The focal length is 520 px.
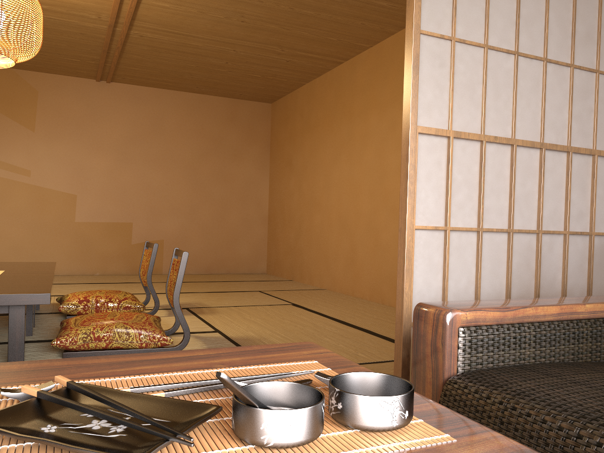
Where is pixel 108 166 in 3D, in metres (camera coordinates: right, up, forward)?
(-2.51, 0.91, 6.77)

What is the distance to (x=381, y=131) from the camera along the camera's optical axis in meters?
4.98

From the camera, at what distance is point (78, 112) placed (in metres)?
6.61

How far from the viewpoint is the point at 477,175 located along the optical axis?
2.85m

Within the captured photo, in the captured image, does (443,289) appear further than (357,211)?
No

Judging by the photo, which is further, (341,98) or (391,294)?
(341,98)

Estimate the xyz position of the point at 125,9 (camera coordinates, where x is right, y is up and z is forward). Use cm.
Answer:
(-150, 193, 445)

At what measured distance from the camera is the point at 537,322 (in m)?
1.23

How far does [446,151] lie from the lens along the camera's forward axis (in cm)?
273

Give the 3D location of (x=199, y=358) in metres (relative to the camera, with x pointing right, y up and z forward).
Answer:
(-0.15, -0.17, 0.75)

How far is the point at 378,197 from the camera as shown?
5003 millimetres

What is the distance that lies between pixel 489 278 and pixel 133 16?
3.70m

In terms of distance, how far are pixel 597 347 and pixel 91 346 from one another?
2.25 m

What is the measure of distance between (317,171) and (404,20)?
216 centimetres

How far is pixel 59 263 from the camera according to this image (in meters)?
6.57

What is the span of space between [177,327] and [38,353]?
0.79 metres

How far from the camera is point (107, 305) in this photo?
12.1 feet

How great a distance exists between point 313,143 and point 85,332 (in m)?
4.23

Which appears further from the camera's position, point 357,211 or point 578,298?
point 357,211

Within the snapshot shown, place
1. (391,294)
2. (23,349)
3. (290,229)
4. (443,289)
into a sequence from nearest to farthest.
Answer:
(443,289)
(23,349)
(391,294)
(290,229)

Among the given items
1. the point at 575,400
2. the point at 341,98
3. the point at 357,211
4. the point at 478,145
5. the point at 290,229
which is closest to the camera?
the point at 575,400

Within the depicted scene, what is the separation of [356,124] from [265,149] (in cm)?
251

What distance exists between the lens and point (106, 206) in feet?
22.2
